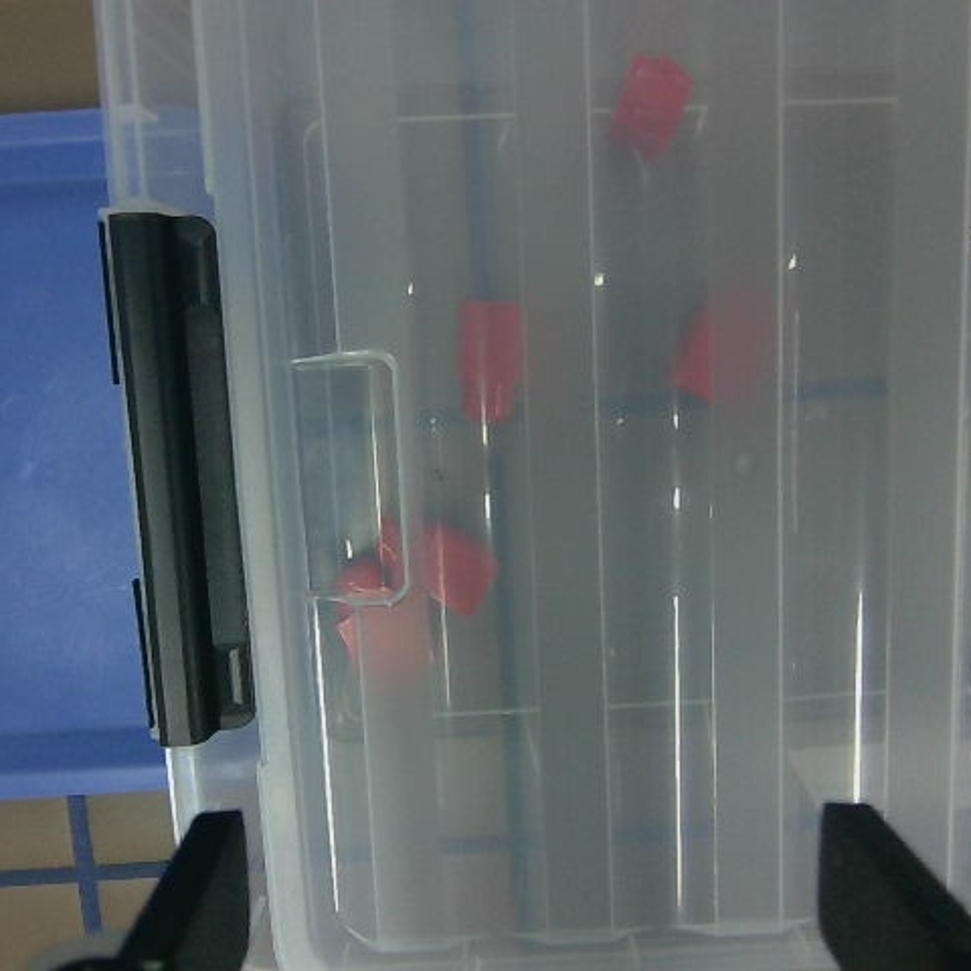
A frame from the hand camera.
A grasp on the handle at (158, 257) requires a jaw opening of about 3 cm.
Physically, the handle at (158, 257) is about 17 cm in length.
